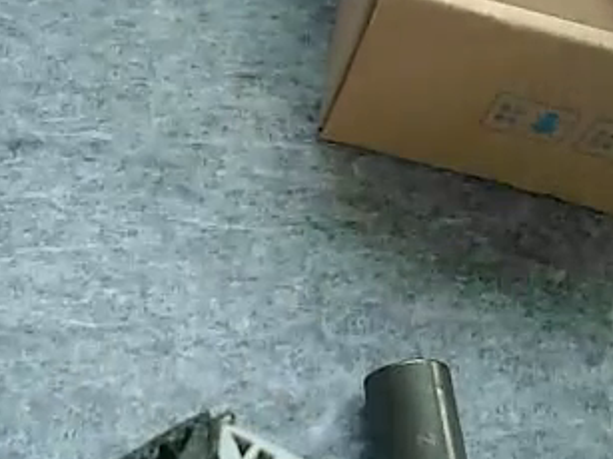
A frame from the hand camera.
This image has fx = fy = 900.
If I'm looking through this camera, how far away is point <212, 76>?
The z-distance from the camera to point <212, 76> is 225 millimetres.
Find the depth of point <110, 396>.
Point <110, 396> is at a depth of 179 millimetres.
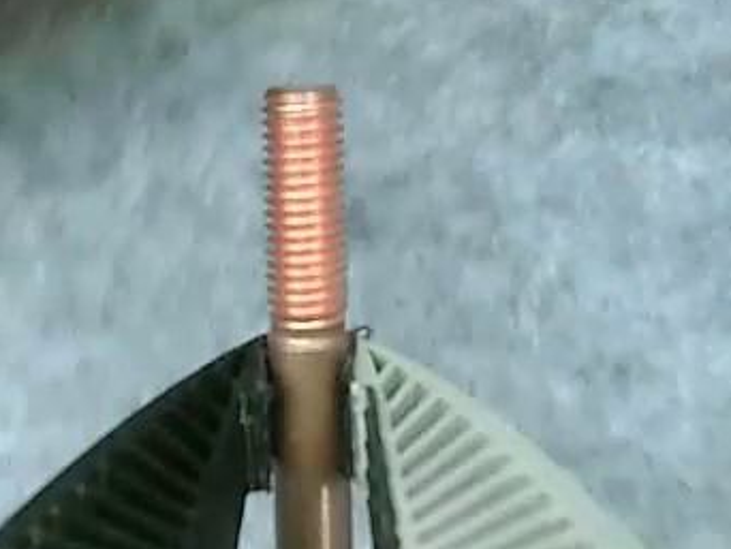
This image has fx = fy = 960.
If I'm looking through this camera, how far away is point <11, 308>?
The z-distance from the camera to point <11, 308> is 165 millimetres.
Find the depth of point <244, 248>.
Point <244, 248> is at a depth of 160 millimetres.
